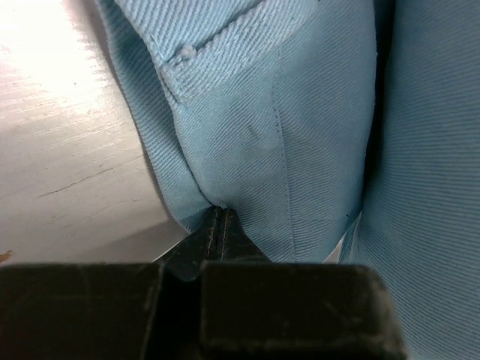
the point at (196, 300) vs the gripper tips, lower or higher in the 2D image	lower
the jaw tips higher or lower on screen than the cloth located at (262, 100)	lower
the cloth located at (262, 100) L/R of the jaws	right
